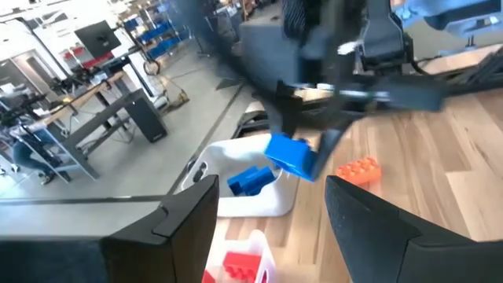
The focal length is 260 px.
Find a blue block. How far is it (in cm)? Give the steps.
Position in the image: (288, 152)
Opposite edges: (268, 145), (313, 163)
Apparent size = sqrt((313 - 268)**2 + (163 - 145)**2) = 48 px
True size ~ 4.2 cm
Depth = focal length * true size / apparent size = 260 * 4.2 / 48 = 22.8 cm
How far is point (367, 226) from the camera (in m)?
0.077
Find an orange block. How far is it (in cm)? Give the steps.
Position in the image: (360, 172)
Opposite edges: (355, 161), (362, 183)
Apparent size = sqrt((362 - 355)**2 + (183 - 161)**2) = 23 px
True size ~ 3.6 cm
Depth = focal length * true size / apparent size = 260 * 3.6 / 23 = 40.7 cm
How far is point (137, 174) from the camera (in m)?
2.616
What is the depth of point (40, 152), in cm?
309.8
